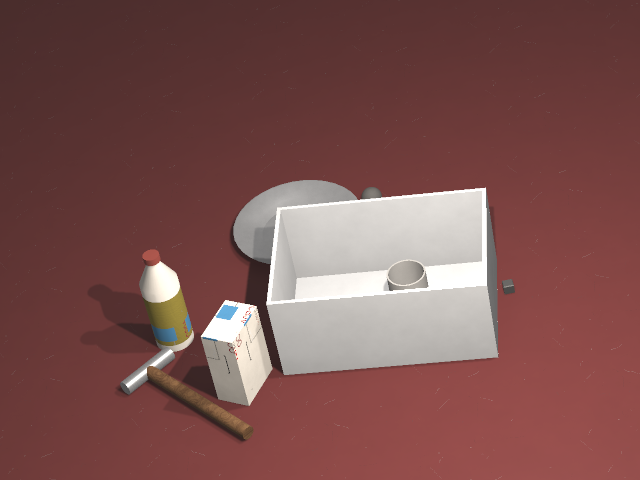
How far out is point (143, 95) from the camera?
4352 mm

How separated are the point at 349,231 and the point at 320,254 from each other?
0.258 feet

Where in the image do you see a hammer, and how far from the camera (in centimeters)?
[183,392], 360.1 centimeters

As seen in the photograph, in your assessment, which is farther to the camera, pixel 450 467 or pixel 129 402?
pixel 129 402

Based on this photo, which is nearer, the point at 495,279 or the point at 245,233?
the point at 495,279

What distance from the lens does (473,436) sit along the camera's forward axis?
3436mm

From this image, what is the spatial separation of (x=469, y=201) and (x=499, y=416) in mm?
424

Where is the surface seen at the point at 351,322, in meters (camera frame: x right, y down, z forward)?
(0.054, 0.142, 3.535)

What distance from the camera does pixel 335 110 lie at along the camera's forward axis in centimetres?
419.6

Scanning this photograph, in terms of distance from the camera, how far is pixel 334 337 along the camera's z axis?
11.680ft

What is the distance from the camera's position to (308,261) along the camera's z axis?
3.786m

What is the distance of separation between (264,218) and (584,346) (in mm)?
731

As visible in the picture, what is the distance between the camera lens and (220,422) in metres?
3.542

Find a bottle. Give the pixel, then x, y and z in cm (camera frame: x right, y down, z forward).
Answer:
[165, 304], at (-27.5, 11.5, 364.9)

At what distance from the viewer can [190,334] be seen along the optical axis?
12.220 feet

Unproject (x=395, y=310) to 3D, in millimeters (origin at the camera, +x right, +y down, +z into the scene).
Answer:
(129, 121, 3510)

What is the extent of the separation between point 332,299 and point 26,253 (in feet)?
2.584

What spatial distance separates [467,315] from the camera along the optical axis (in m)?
3.509

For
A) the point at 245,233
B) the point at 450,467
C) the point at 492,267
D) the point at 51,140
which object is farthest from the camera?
the point at 51,140
